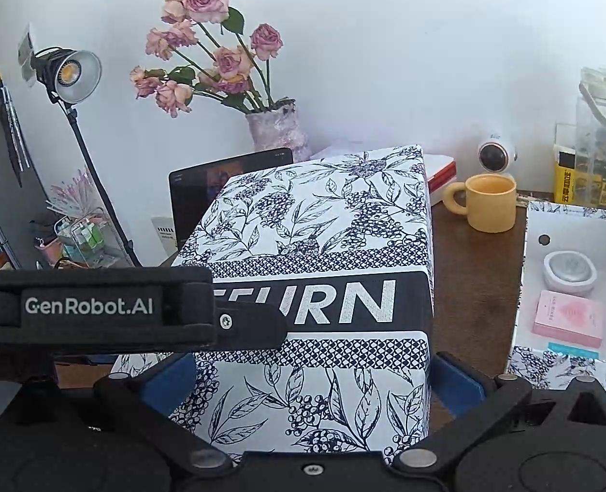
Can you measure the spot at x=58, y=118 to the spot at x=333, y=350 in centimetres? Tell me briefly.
About 220.5cm, straight-line.
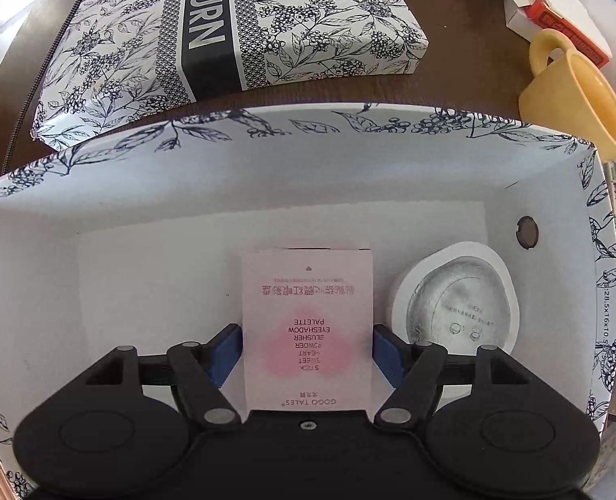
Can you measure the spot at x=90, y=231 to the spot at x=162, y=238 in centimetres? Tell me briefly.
About 5.6cm, straight-line.
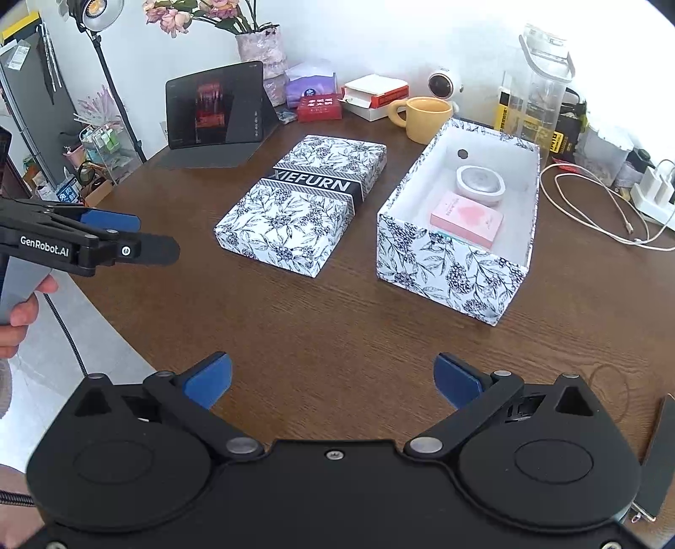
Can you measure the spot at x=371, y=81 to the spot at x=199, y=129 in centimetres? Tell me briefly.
About 42.3cm, straight-line.
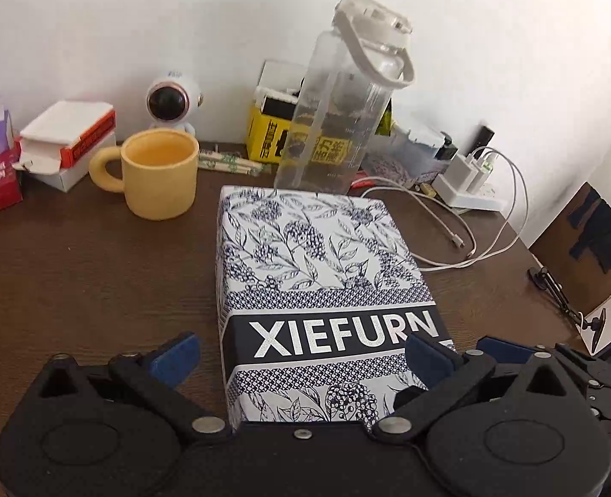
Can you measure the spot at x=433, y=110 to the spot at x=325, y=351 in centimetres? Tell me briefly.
About 55.6cm, straight-line.
